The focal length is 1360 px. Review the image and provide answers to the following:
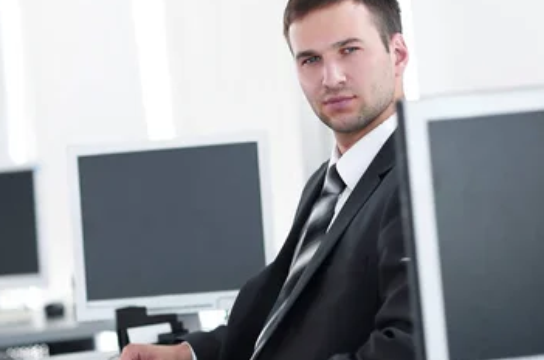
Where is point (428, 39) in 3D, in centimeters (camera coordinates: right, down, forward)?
(41, -37, 359)

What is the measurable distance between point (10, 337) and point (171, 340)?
5.41 ft

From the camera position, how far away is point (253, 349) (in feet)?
9.12

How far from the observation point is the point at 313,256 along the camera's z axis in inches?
97.7

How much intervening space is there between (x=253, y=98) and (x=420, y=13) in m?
1.21

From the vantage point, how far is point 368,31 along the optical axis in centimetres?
268

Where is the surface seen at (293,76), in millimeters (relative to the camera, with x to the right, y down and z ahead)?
(71, -335, 4436)

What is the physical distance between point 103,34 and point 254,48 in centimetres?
164

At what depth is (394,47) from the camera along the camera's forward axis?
8.97 ft

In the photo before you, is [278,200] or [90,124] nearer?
[278,200]

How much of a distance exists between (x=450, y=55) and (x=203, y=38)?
5.85ft

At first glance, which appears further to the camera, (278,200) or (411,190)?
(278,200)

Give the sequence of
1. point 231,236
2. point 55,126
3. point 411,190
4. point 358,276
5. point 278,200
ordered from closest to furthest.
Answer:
point 411,190, point 358,276, point 231,236, point 278,200, point 55,126

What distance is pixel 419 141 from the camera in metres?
1.74

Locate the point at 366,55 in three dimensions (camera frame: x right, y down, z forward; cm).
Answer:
(19, -24, 267)

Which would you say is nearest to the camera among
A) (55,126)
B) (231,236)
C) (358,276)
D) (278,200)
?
(358,276)

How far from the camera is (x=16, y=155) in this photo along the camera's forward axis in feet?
24.3

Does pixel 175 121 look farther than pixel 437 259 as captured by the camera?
Yes

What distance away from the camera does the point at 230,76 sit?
16.1 feet

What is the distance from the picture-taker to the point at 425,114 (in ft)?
5.73

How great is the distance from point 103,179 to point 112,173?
29 mm

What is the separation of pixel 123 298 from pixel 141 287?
0.06 meters

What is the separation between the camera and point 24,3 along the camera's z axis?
7.01 m
